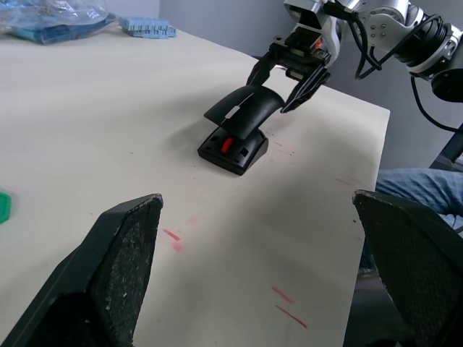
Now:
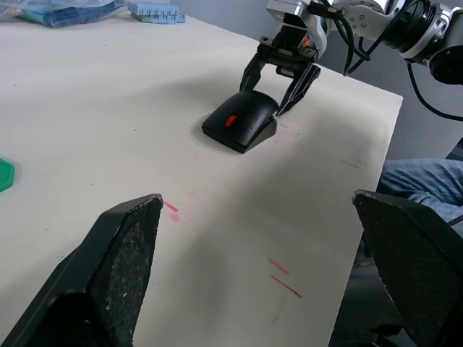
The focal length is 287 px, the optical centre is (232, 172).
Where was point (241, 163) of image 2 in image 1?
[239, 184]
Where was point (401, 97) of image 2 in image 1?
[388, 111]
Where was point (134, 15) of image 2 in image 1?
[125, 30]
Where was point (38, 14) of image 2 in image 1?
[29, 31]
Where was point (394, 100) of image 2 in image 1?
[383, 113]
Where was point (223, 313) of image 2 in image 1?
out of view
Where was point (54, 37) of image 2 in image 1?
[45, 54]
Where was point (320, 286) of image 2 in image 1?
[323, 313]
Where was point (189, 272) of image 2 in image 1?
[194, 305]
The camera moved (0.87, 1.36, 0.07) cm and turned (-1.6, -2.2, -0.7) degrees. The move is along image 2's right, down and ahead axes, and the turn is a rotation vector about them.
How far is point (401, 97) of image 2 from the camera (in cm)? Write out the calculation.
Same point in image 1: (388, 111)
Lens distortion: small
Corrected for the turn = (388, 111) rotated by (1.6, 2.2, 0.7) degrees = (404, 103)
Parallax in y = 103 - 97 = 6 px, too small to triangulate
Depth by eye: about 69.1 cm
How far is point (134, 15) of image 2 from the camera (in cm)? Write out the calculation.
Same point in image 1: (125, 30)
Lens distortion: small
Corrected for the turn = (125, 30) rotated by (1.6, 2.2, 0.7) degrees = (138, 21)
Parallax in y = 21 - 15 = 6 px, too small to triangulate
Depth by eye: about 67.1 cm
